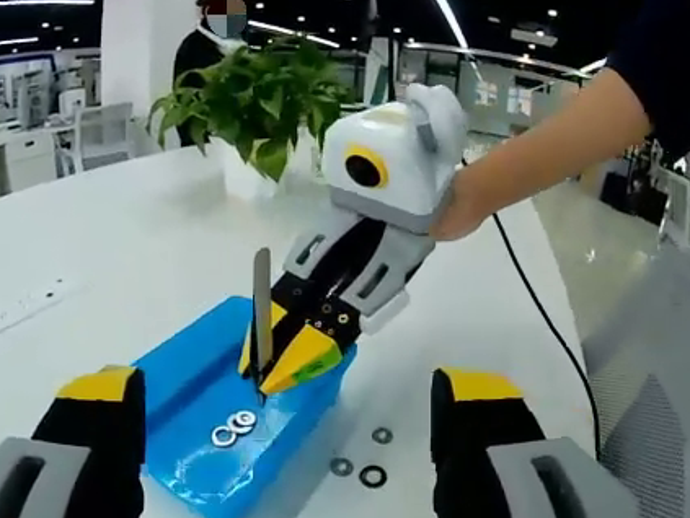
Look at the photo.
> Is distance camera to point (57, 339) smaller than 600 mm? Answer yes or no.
Yes
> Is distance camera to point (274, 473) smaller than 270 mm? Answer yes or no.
Yes
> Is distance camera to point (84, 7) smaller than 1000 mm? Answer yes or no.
No
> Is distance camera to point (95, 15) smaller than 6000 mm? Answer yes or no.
Yes
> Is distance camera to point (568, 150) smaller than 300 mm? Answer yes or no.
Yes
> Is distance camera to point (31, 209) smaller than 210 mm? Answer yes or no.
No
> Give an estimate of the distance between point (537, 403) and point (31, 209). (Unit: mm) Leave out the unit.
903
